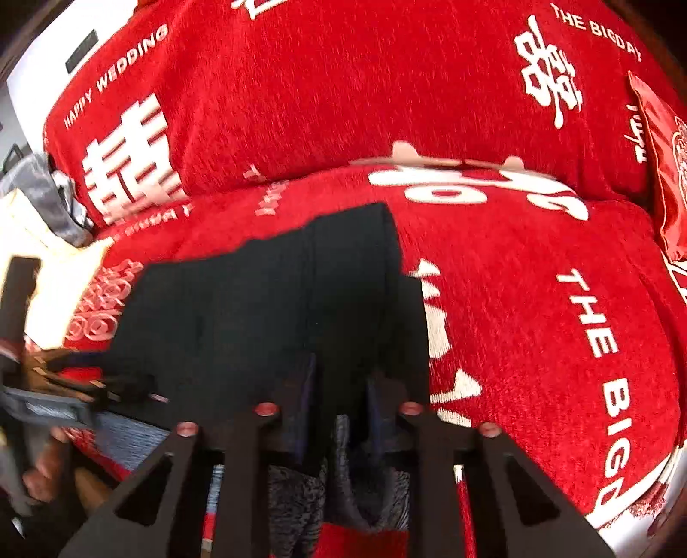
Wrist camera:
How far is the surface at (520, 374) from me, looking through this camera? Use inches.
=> 5.9 in.
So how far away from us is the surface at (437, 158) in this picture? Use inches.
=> 13.9 in.
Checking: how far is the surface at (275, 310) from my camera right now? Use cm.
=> 17.3 cm.
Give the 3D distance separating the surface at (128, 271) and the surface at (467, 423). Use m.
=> 0.520 m.
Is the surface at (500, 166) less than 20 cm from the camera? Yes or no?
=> No.
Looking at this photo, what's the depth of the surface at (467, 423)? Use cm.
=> 14.0 cm.
